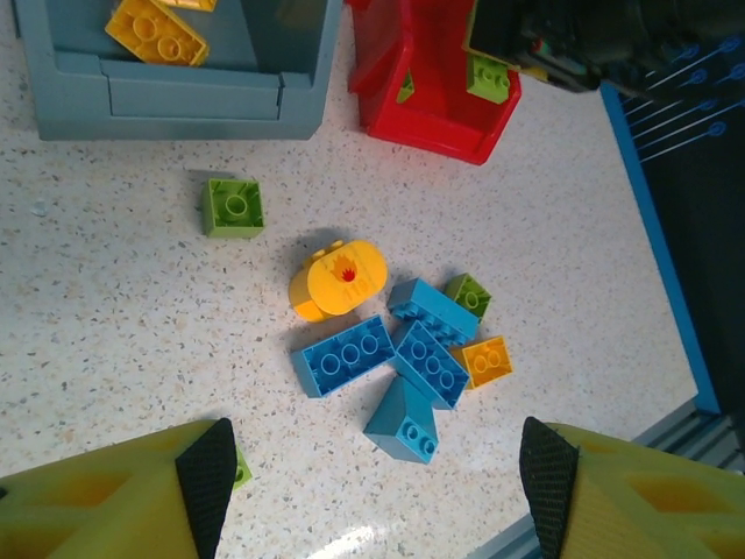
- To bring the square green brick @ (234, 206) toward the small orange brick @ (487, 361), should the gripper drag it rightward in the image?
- Yes.
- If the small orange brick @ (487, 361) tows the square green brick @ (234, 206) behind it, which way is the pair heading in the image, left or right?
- Right.
